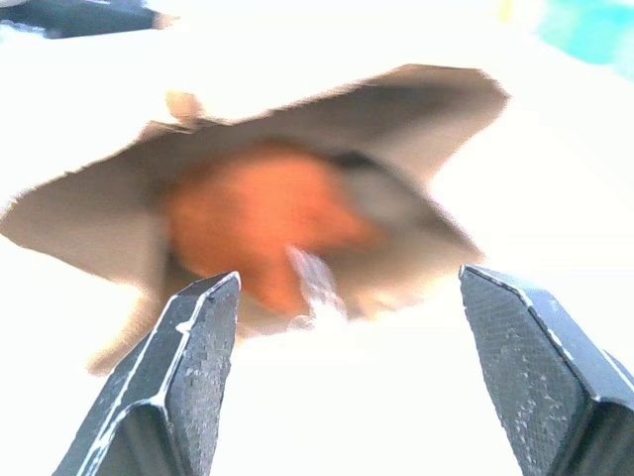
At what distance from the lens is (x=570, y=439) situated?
6.1 centimetres

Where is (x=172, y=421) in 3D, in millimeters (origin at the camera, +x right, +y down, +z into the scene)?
(-21, 29, 60)

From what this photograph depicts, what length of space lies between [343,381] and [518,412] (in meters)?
0.09

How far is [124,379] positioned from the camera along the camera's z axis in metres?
0.06

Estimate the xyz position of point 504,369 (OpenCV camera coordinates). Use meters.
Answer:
(0.040, 0.027, 0.080)

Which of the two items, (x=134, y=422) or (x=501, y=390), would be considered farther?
(x=501, y=390)

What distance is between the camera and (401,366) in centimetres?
16.4

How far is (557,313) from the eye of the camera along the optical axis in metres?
0.07

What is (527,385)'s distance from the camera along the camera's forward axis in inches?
2.79

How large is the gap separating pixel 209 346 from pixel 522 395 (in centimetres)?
6.1

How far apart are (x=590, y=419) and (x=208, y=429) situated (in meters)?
0.06

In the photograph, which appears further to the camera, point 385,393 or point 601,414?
point 385,393

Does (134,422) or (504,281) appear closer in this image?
(134,422)

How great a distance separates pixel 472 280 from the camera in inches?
3.80

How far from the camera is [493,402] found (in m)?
0.09

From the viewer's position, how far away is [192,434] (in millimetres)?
66
